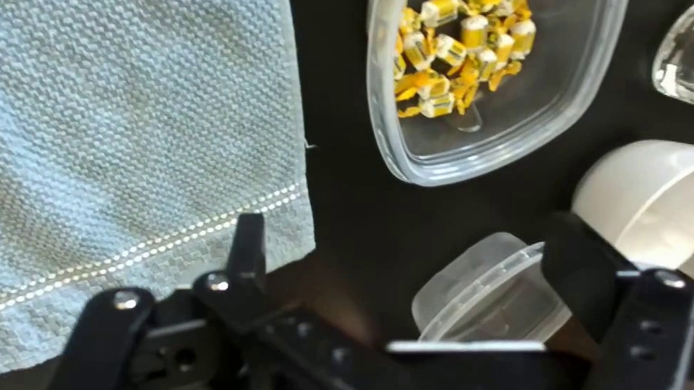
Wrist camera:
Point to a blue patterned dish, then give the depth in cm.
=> blue patterned dish not visible
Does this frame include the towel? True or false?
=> true
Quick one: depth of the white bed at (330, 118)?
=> not visible
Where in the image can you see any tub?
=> (564, 72)
